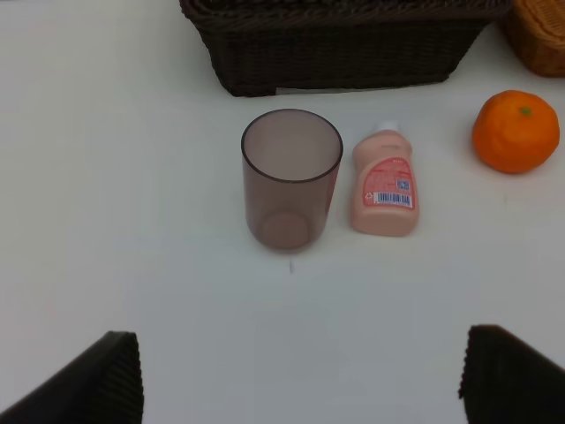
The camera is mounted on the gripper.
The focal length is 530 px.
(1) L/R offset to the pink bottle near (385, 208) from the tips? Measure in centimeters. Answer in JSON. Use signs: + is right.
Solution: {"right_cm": 7.5}
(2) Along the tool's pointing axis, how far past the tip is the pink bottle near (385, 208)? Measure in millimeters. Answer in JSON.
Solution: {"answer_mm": 282}
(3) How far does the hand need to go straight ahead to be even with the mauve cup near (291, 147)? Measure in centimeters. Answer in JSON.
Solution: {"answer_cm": 26.2}
